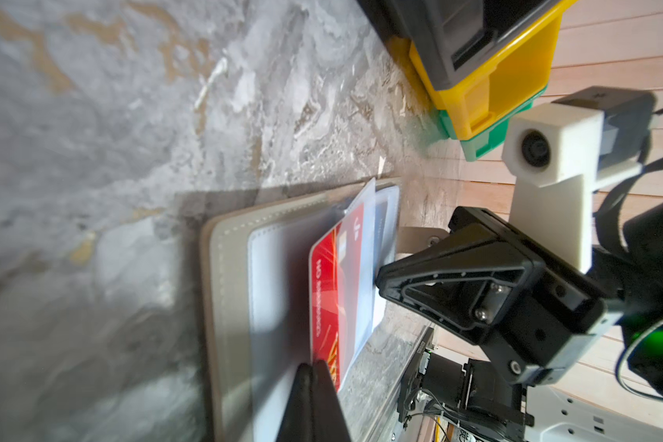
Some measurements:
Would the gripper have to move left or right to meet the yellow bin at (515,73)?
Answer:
right
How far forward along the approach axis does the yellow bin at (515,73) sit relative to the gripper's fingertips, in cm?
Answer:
18.0
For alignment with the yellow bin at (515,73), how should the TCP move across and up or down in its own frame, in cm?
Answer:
17.0 right, then 9.6 up
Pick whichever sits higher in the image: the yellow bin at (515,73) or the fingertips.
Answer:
the yellow bin at (515,73)
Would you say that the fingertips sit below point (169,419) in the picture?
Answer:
no
